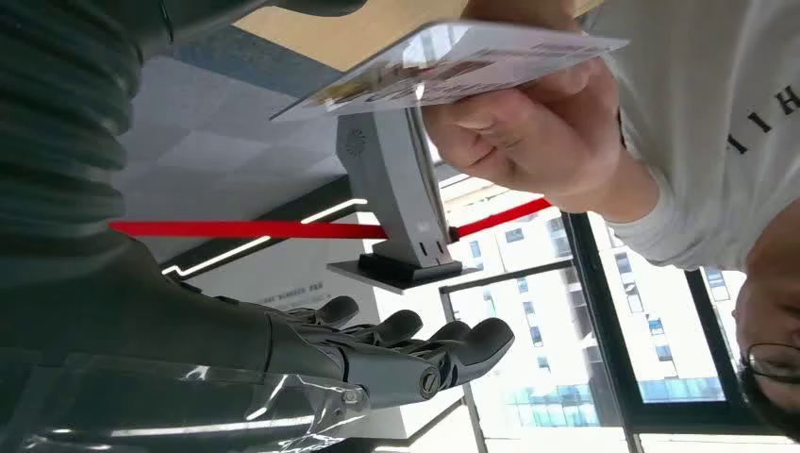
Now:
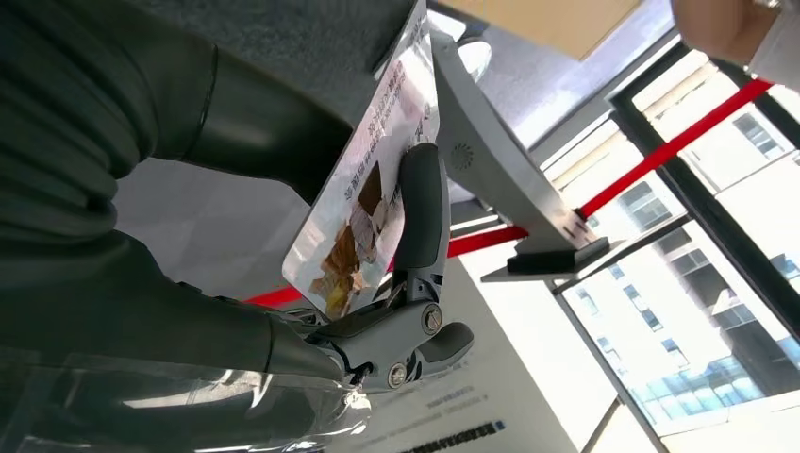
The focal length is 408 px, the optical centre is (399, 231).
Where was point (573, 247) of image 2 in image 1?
[418, 264]
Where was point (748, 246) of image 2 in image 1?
[607, 302]
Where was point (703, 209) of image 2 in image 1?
[585, 260]
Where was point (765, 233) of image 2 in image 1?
[624, 295]
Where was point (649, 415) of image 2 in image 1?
[485, 418]
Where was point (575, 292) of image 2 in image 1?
[461, 296]
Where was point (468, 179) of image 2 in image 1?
[353, 166]
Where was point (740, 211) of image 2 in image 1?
[612, 271]
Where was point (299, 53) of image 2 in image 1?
out of view
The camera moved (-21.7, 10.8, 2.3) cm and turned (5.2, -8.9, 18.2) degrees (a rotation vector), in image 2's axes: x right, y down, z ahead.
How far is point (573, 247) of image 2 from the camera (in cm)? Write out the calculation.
In image 1: (418, 264)
Lens distortion: small
Corrected for the turn = (418, 264) rotated by (-5.2, 8.9, -18.2) degrees = (498, 284)
Disparity in x = 498 - 573 = -75 px
Pixels from centre = 498 - 399 = 99 px
Depth = (focal length * move right - pixels from centre * move ahead) / disparity = (408 * (-21.7) - 99 * 2.3) / (-75) = (-8853.6 - 227.7) / (-75) = -9081.3 / (-75) = 121.1 cm
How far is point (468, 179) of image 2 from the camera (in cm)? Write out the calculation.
In image 1: (353, 166)
Lens distortion: small
Corrected for the turn = (353, 166) rotated by (-5.2, 8.9, -18.2) degrees = (404, 211)
Disparity in x = 404 - 468 = -64 px
Pixels from centre = 404 - 399 = 5 px
Depth = (focal length * move right - pixels from centre * move ahead) / disparity = (408 * (-21.7) - 5 * 2.3) / (-64) = (-8853.6 - 11.5) / (-64) = -8865.1 / (-64) = 138.5 cm
